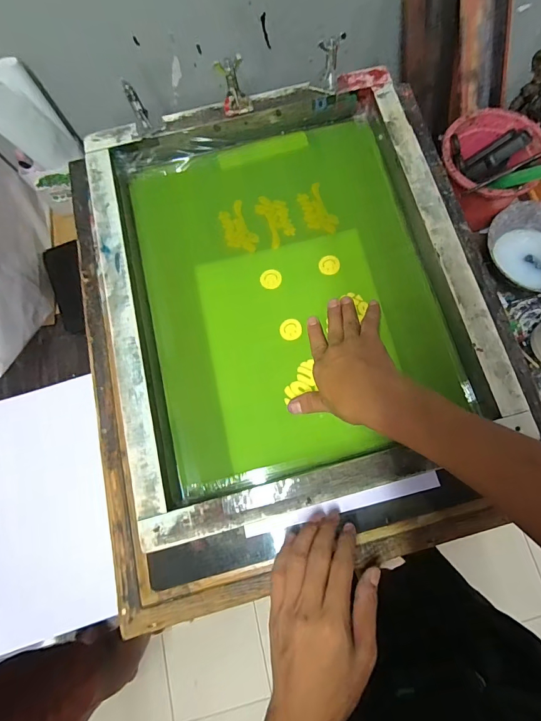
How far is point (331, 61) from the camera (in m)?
0.473
